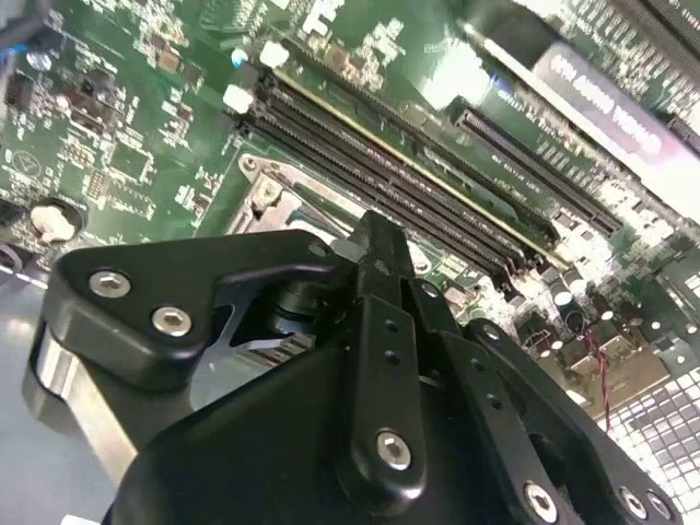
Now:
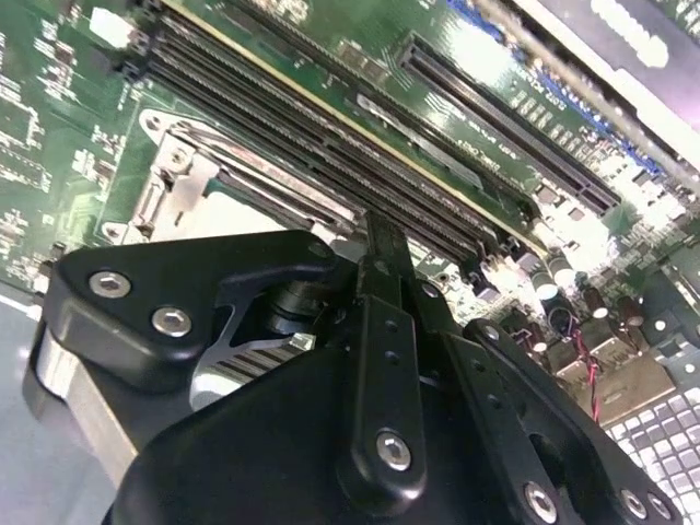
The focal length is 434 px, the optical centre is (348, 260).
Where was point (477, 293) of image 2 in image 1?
[508, 300]
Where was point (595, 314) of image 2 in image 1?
[603, 316]
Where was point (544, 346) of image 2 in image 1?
[560, 344]
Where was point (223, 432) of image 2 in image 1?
on the gripper
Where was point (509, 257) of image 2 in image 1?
[534, 270]
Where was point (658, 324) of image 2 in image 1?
[654, 324]
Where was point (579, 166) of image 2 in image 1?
[589, 198]
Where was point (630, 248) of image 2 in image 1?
[630, 262]
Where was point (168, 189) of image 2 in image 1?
[256, 218]
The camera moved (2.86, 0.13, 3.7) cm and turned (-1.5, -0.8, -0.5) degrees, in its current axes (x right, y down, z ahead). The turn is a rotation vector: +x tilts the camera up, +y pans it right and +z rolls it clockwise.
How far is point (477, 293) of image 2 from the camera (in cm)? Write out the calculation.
Same point in image 1: (508, 300)
Lens distortion: small
Corrected for the turn = (508, 300) rotated by (1.5, 0.8, 0.5) degrees = (514, 290)
Parallax in x = 514 - 477 = 37 px
Pixels from centre = 514 - 348 = 166 px
Depth = (focal length * move right - pixels from centre * move ahead) / parallax = (434 * 2.86 - 166 * 3.7) / 37 = (1241.24 - 614.2) / 37 = 627.04 / 37 = 16.9 cm
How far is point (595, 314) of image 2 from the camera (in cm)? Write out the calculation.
Same point in image 1: (603, 316)
Lens distortion: small
Corrected for the turn = (603, 316) rotated by (1.5, 0.8, 0.5) degrees = (610, 307)
Parallax in x = 610 - 595 = 15 px
Pixels from centre = 610 - 348 = 262 px
Depth = (focal length * move right - pixels from centre * move ahead) / parallax = (434 * 2.86 - 262 * 3.7) / 15 = (1241.24 - 969.4) / 15 = 271.84 / 15 = 18.1 cm
